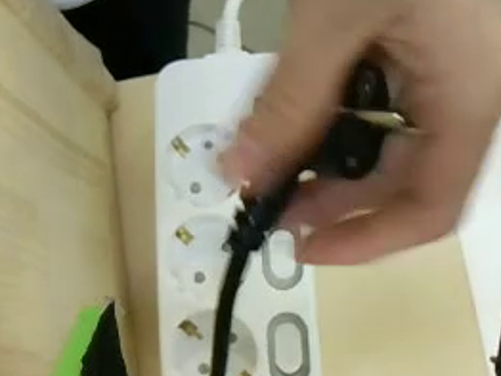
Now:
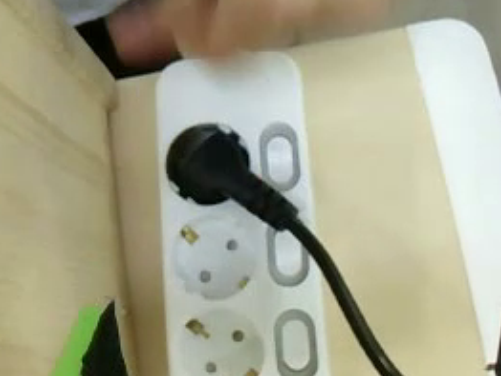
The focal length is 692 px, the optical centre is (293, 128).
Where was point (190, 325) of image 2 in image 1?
[183, 326]
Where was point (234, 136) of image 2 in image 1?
moved
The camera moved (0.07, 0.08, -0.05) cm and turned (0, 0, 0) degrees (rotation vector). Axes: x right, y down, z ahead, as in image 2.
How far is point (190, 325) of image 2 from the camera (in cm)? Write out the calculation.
Same point in image 1: (183, 326)
Lens distortion: too large to triangulate
Depth by eye ≈ 29.7 cm
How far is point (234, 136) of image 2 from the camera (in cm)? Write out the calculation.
Same point in image 1: it moved, so can't triangulate
Depth by eye ≈ 29.6 cm
